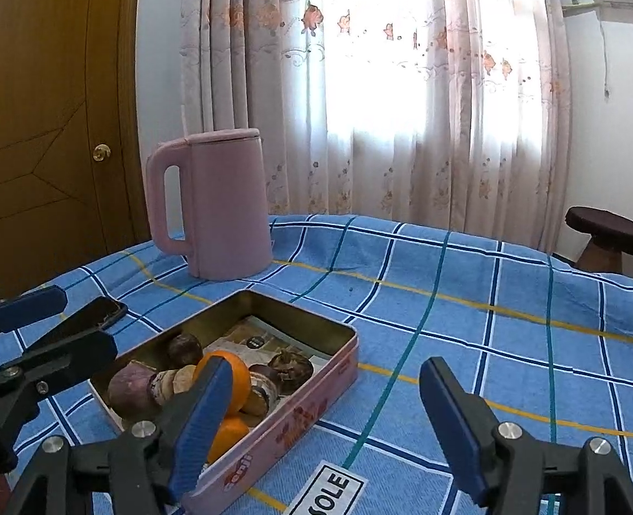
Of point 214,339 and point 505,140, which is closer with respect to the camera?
point 214,339

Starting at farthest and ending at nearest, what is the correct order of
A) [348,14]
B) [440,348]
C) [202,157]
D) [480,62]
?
[480,62] > [348,14] > [202,157] > [440,348]

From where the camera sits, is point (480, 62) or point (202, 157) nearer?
point (202, 157)

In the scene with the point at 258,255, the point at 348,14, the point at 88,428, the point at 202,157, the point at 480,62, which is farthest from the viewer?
the point at 480,62

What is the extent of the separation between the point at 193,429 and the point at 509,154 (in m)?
2.02

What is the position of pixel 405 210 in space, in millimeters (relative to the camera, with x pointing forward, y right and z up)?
(1413, 382, 207)

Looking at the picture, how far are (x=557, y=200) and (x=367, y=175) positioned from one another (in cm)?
160.1

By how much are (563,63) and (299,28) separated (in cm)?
189.1

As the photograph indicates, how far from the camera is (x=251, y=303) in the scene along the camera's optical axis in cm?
36.4

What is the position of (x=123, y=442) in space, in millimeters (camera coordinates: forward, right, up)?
(65, -49, -46)

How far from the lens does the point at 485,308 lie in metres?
0.37

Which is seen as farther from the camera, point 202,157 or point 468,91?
point 468,91

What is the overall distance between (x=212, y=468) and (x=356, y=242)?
390 mm

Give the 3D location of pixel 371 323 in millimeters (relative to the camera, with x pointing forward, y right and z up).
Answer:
(370, 62, -73)

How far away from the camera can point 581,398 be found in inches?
8.73

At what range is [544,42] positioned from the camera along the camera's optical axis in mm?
1438

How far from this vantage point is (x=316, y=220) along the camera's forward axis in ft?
1.84

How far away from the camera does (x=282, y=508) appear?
0.562 ft

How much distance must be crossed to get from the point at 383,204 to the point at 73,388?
125.9cm

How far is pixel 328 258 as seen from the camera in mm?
509

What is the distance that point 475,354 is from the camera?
0.30 meters

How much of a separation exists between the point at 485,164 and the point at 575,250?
1.21 meters

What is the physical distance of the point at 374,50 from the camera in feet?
3.69
